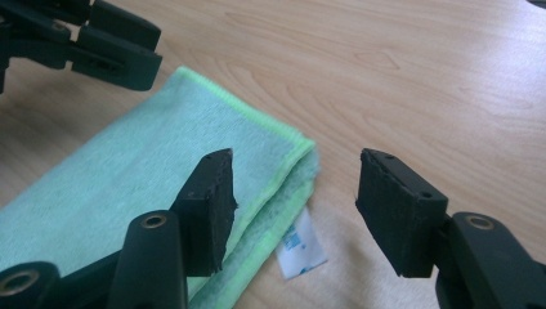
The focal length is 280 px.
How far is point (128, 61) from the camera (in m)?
0.158
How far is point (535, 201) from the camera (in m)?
0.126
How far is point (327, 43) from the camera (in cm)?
20.8
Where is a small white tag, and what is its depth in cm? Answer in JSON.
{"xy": [300, 254], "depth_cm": 12.4}
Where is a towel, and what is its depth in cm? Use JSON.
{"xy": [119, 180], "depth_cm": 15.0}
